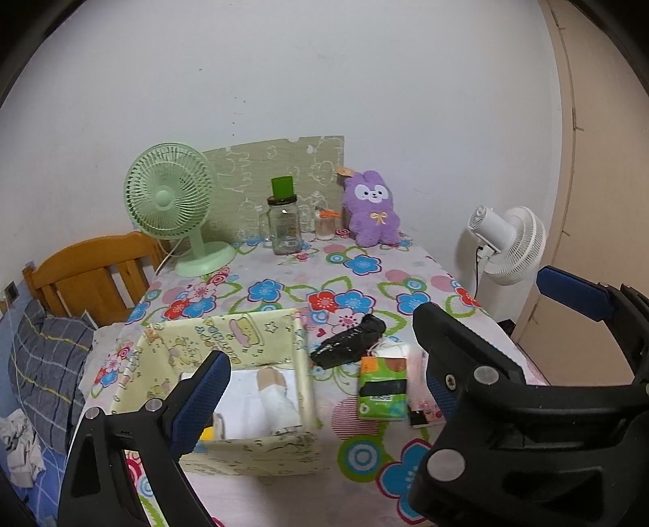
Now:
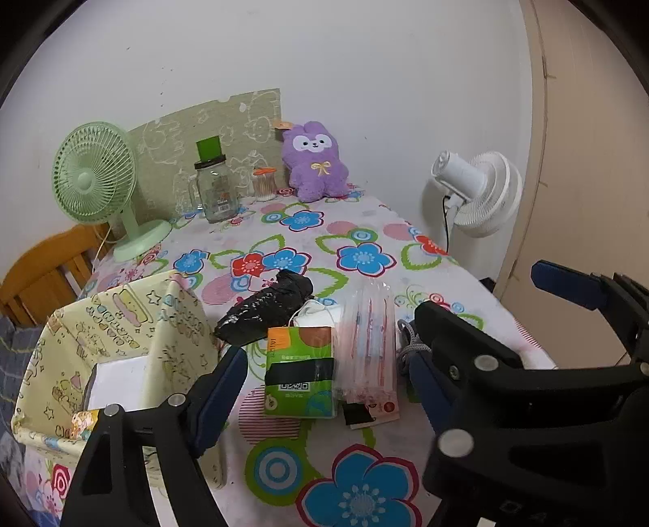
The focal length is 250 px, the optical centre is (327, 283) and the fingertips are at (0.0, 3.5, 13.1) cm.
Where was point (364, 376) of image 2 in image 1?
[425, 392]
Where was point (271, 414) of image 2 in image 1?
[363, 416]
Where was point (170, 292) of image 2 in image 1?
[299, 327]
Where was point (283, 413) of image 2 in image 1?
[372, 416]
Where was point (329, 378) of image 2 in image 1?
[404, 393]
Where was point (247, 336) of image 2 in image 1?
[336, 361]
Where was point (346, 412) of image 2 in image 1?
[411, 417]
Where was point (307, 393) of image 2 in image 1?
[390, 402]
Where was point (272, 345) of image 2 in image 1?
[365, 369]
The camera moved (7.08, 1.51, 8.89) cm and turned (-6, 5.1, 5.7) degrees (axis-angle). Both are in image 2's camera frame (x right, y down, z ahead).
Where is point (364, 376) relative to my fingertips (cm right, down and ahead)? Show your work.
Match in image 1: (425, 392)
Lens distortion: too large to triangulate
Estimated depth ≈ 17.0 cm
Right of the camera ≈ 2.7 cm
Down from the camera ≈ 6.7 cm
From the fingertips = (right, down, depth) − fingertips = (2.7, 6.7, 17.0) − (0.0, 3.5, 13.1) = (2.7, 3.2, 3.9) cm
Between the fingers? no
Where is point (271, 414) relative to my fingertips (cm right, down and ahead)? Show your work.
Match in image 1: (363, 416)
Lens distortion: too large to triangulate
Estimated depth ≈ 16.3 cm
Right of the camera ≈ -4.1 cm
Down from the camera ≈ 9.6 cm
From the fingertips = (right, down, depth) − fingertips = (-4.1, 9.6, 16.3) − (0.0, 3.5, 13.1) = (-4.1, 6.1, 3.2) cm
Between the fingers? no
